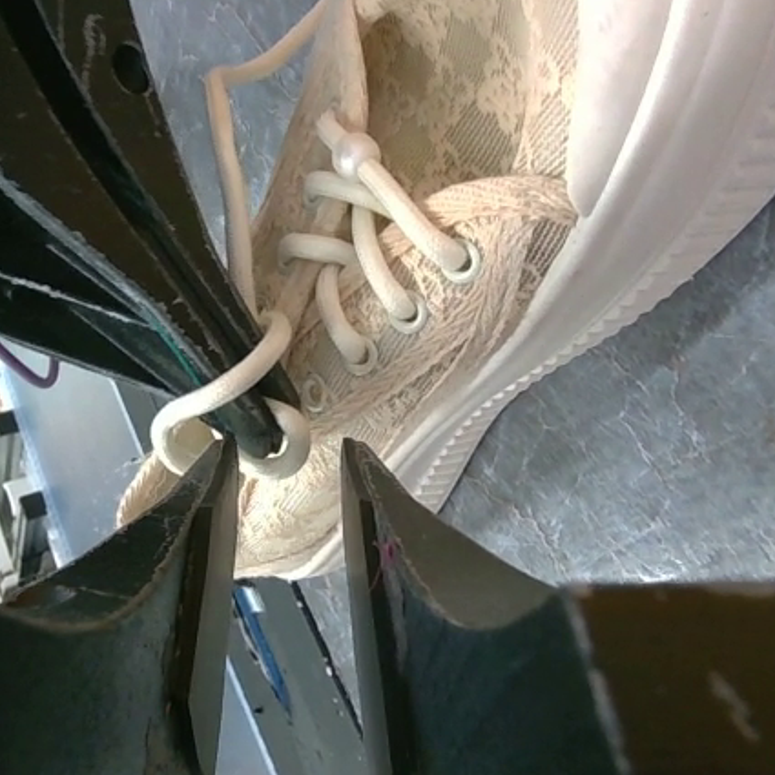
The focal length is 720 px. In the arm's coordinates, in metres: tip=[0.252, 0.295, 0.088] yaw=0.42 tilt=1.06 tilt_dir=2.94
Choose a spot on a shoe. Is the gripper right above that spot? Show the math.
Shoe: at (564, 104)
Where the gripper would land: (380, 427)
Gap right in the image: about 0.039 m
Gap up in the image: about 0.069 m
Image right, in the arm's axes = (cos(yaw), sin(yaw)) = (cos(0.42), sin(0.42)) = (0.913, 0.408)
Image up, in the arm's axes = (-sin(yaw), cos(yaw)) = (-0.408, 0.913)
Move = gap right * image right + gap up * image up = 0.039 * (0.913, 0.408) + 0.069 * (-0.408, 0.913) = (0.007, 0.079) m
New position = tip + move = (0.252, 0.295) + (0.007, 0.079) = (0.259, 0.374) m
Length of the move = sqrt(0.007^2 + 0.079^2) = 0.079 m
Lined up (within 0.02 m)? 0.079 >= 0.02, so no
